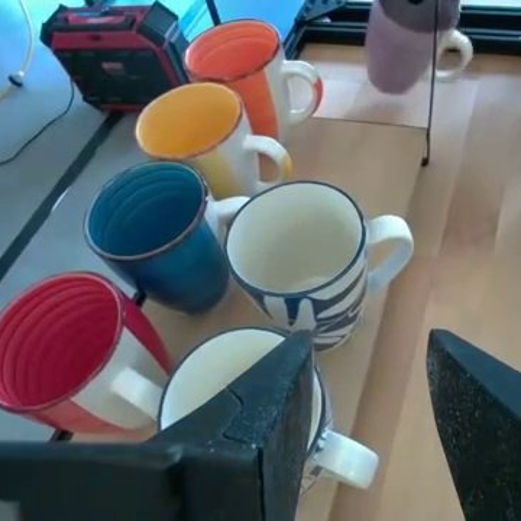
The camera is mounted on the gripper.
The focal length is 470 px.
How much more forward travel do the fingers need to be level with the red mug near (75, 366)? 17.8 cm.
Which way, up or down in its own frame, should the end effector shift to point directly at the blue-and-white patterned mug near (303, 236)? Down.
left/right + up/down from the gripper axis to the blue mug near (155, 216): 14.1 cm to the left, 3.1 cm down.
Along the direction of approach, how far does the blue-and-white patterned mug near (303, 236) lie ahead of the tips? 19.1 cm.
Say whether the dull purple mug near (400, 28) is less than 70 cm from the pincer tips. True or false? True.
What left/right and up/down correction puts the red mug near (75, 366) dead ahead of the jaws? 18.1 cm to the left, 11.8 cm down.
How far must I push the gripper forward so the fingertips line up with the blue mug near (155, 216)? 25.1 cm.
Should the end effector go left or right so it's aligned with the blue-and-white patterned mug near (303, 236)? Left.
